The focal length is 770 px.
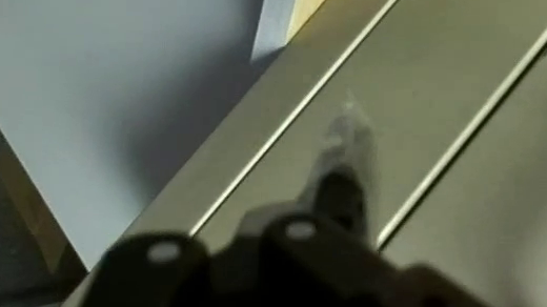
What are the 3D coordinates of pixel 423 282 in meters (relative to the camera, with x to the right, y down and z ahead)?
(0.019, 0.016, 0.096)

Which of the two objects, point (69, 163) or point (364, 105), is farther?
point (69, 163)

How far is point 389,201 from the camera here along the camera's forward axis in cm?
33.9

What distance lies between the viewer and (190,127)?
20.19 inches

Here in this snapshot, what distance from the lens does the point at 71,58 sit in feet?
2.288

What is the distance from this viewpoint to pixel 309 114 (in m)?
0.387

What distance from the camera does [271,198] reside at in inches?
14.85

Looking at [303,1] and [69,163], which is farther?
[69,163]

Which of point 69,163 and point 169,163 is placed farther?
point 69,163

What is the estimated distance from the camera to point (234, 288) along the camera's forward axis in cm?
11.6

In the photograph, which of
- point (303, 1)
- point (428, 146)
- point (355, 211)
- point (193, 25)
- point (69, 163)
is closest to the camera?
point (355, 211)

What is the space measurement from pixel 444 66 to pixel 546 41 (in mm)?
49

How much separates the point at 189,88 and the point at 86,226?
22.1 centimetres

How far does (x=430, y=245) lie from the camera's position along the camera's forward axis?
0.321 meters

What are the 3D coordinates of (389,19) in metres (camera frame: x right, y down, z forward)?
(0.059, -0.068, 0.385)

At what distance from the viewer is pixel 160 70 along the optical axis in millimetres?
549

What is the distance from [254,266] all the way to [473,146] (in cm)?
22.9

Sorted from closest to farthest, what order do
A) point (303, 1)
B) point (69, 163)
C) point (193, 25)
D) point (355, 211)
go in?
1. point (355, 211)
2. point (303, 1)
3. point (193, 25)
4. point (69, 163)

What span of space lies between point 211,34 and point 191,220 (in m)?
0.134

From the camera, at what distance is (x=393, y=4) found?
389mm

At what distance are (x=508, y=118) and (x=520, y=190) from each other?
0.115 feet

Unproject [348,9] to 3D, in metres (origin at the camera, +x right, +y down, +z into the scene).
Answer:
(0.039, -0.076, 0.403)

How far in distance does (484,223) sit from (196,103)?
0.244 metres
